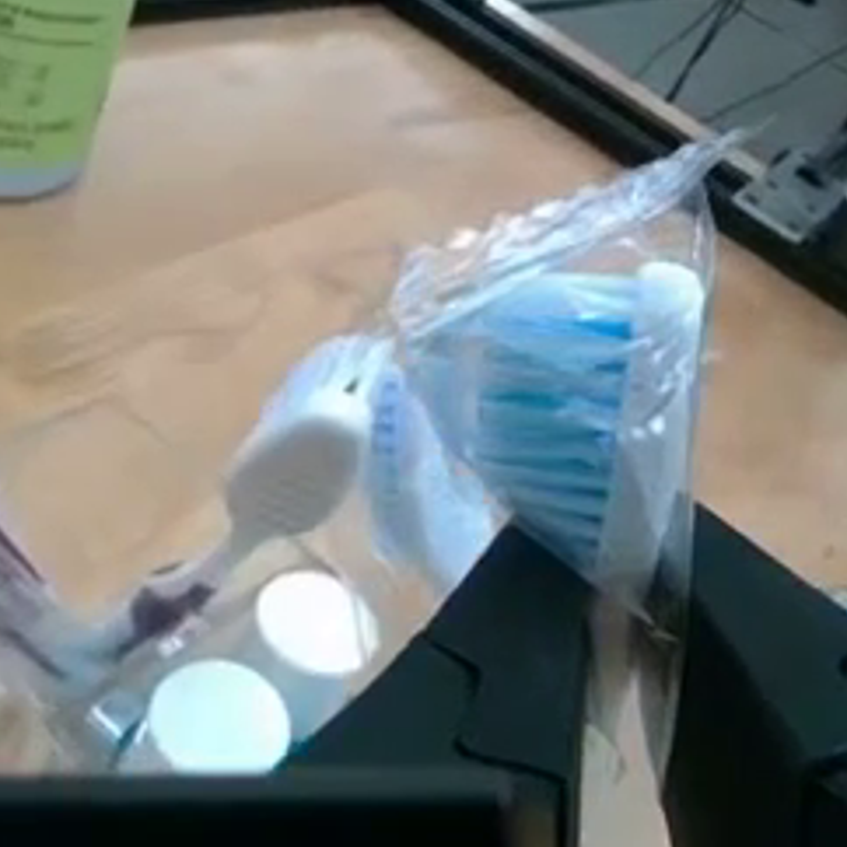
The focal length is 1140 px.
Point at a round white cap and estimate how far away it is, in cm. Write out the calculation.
Location: (215, 726)
Edge pixels: (148, 717), (288, 717)
Size in the image = 288 - 148 = 140 px
Actual size ≈ 2.1 cm
Distance = focal length · actual size / size in the image = 1140 · 2.1 / 140 = 17.1 cm
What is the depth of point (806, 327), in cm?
65.5
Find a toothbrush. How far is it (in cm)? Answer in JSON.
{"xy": [292, 474], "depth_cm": 13.0}
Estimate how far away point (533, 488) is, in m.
0.09
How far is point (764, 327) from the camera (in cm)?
62.7
